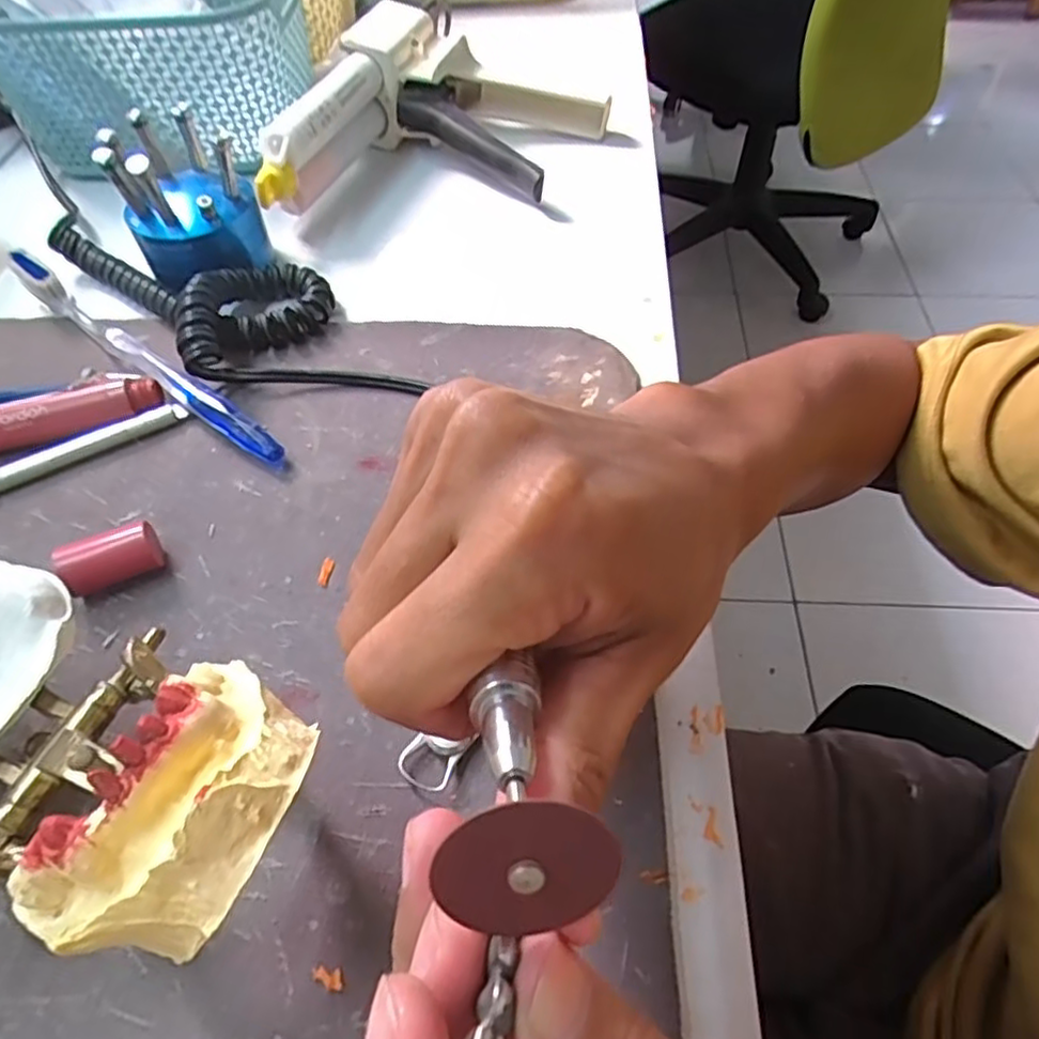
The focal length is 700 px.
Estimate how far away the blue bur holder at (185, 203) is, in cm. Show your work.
Opposite edges: (136, 107), (222, 269)
Real size parallel to the image plane: about 8.6 cm
Size in pixels = sqrt((222 - 136)^2 + (269 - 107)^2) = 183 px
Depth = focal length * real size / size in pixels = 700 * 8.6 / 183 = 32.9 cm
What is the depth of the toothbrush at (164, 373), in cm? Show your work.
Opposite edges: (8, 260), (286, 464)
Real size parallel to the image plane: about 14.8 cm
Size in pixels = sqrt((286 - 8)^2 + (464 - 260)^2) = 345 px
Depth = focal length * real size / size in pixels = 700 * 14.8 / 345 = 30.0 cm
